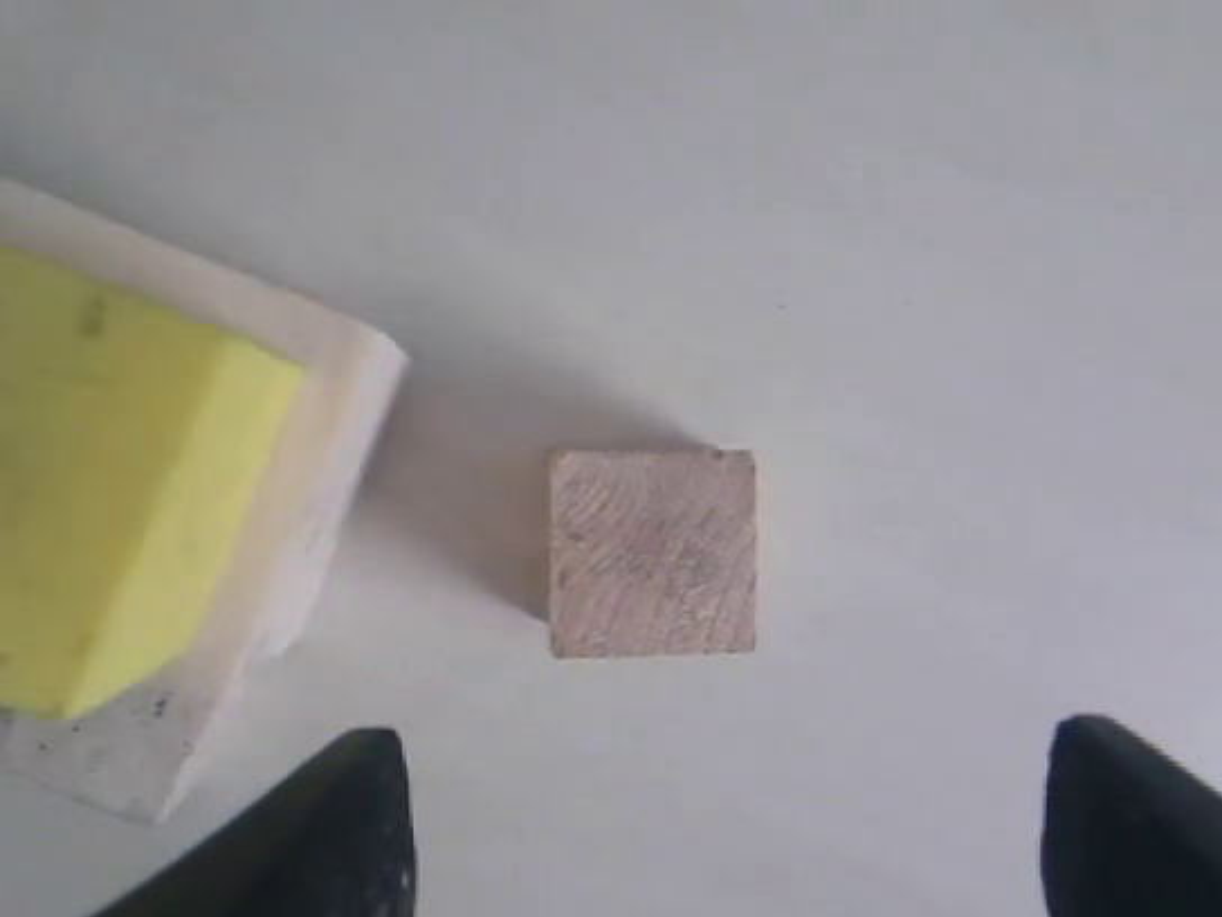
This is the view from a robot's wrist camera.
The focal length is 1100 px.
1. Does the yellow cube @ column 142, row 414 fail to be nearer the camera than the tiny wood cube @ column 652, row 529?
no
2. If the picture were mirrored horizontally, on which side of the yellow cube @ column 142, row 414 would the tiny wood cube @ column 652, row 529 show up, left or right?
left
3. To close the gap between the yellow cube @ column 142, row 414 and the tiny wood cube @ column 652, row 529 by moving only the yellow cube @ column 142, row 414, which way should the arm slide it in the image, left or right?
right
